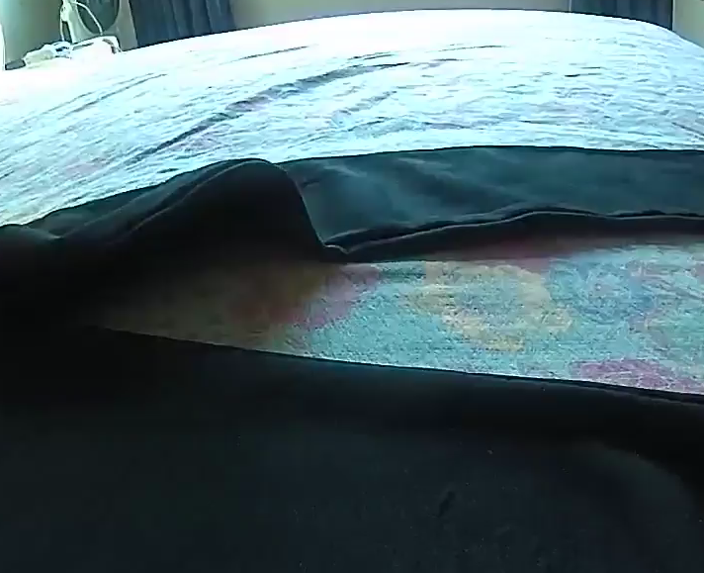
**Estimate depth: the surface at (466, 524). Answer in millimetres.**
171 millimetres.

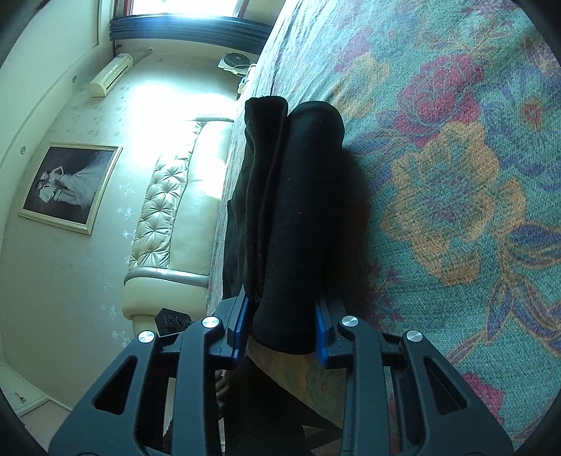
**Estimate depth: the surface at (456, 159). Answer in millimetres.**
79 millimetres.

